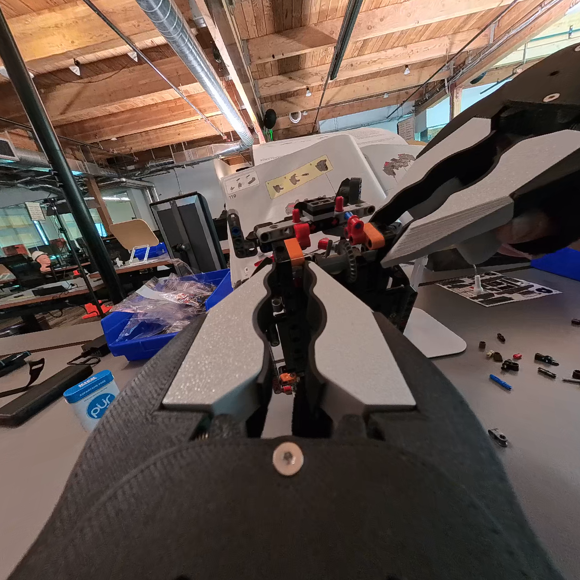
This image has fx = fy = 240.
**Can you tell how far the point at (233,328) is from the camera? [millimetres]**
87 mm

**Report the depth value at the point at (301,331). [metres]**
0.162 m

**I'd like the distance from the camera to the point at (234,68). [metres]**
2.808 m

